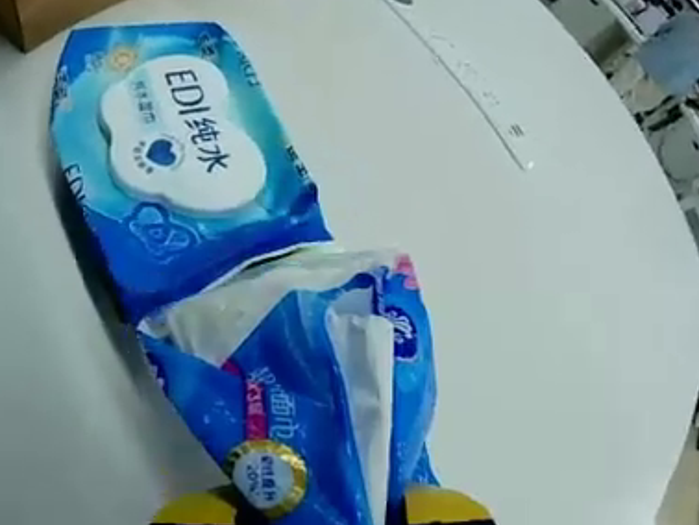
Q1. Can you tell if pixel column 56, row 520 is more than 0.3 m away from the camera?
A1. Nope.

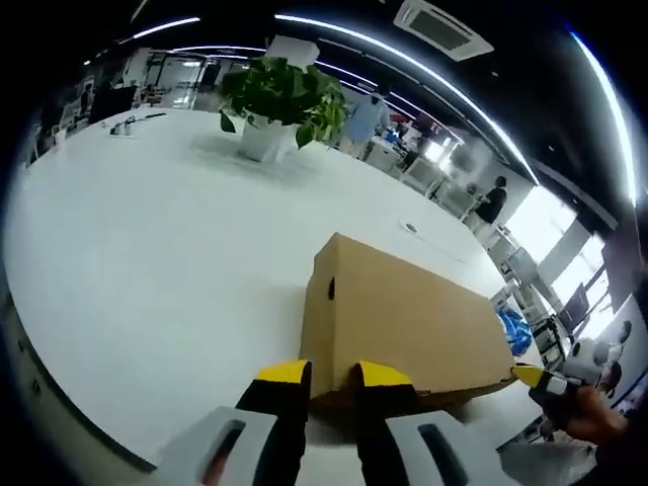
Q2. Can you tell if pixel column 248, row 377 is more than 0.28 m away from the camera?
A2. Nope.

